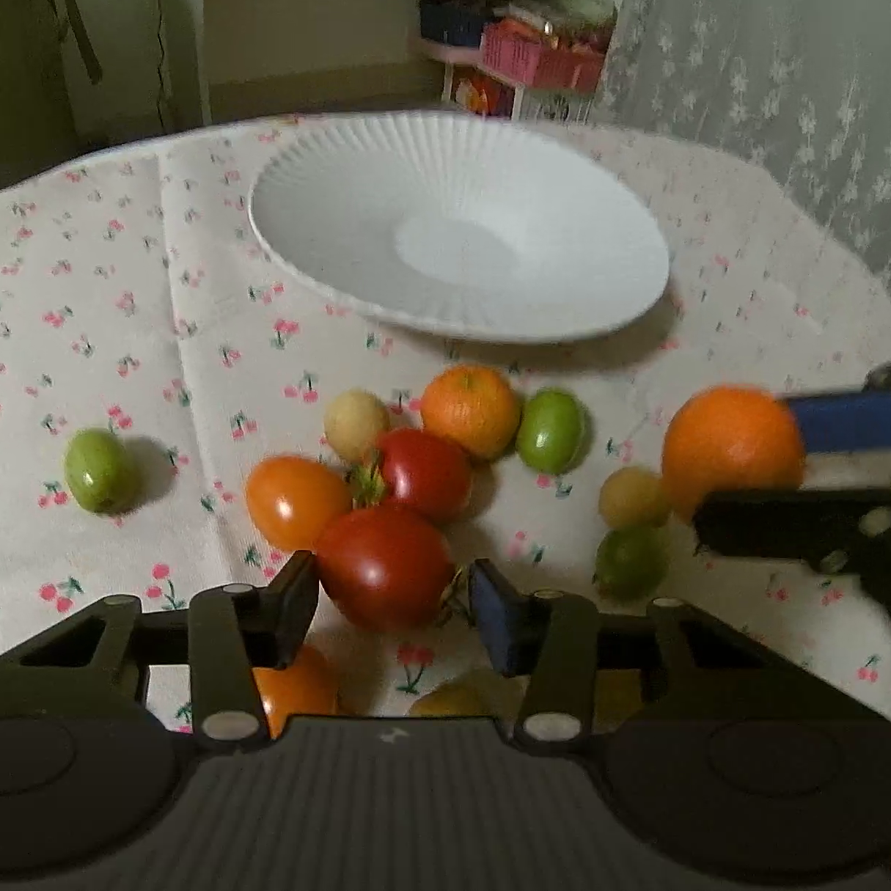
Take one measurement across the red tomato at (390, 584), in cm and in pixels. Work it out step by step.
Real size ≈ 3.5 cm
Endpoints: (370, 507), (402, 629)
Apparent size = √((402 - 370)² + (629 - 507)²) = 126 px
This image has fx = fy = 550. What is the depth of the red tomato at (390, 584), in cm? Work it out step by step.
Distance from the camera = focal length · real size / apparent size = 550 · 3.5 / 126 = 15.3 cm
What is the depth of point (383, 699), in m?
0.158
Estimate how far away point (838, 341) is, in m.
0.289
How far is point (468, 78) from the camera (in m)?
1.148
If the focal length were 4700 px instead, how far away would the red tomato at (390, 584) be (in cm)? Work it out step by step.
Distance from the camera = focal length · real size / apparent size = 4700 · 3.5 / 126 = 130.6 cm
